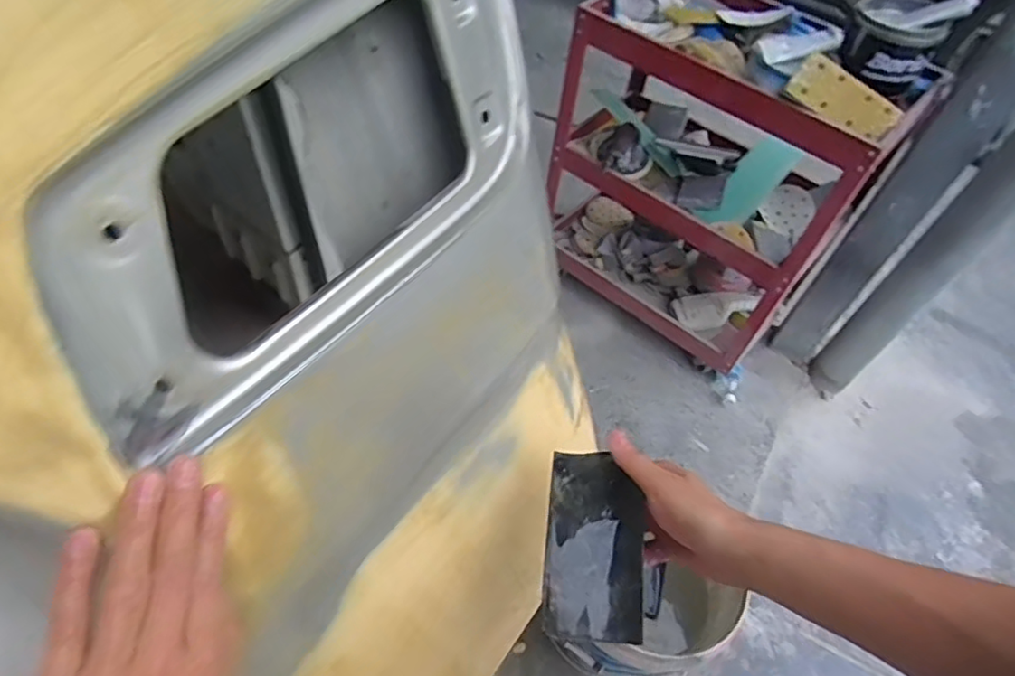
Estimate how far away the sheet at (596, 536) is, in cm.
45.3
